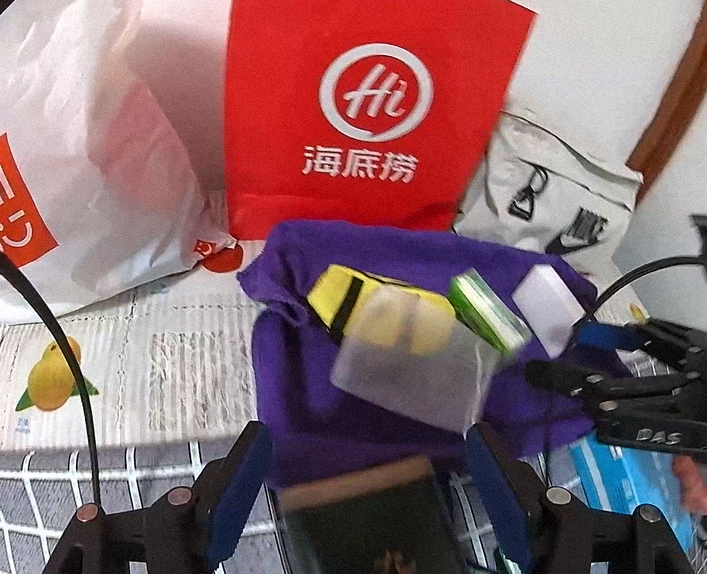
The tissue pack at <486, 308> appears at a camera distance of 24.6 centimeters.
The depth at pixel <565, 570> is 3.9 centimeters.
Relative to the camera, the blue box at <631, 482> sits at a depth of 16.4 centimeters.
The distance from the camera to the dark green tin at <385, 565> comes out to 11.3 centimeters.
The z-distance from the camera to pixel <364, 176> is 29.1 centimeters.
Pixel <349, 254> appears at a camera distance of 30.8 centimeters.
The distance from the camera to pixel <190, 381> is 21.8 centimeters.
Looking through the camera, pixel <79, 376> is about 18.9 centimeters away.
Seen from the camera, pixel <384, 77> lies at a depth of 22.4 centimeters.
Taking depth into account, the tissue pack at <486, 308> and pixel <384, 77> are 19.3 centimeters apart.
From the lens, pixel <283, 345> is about 21.2 centimeters away.
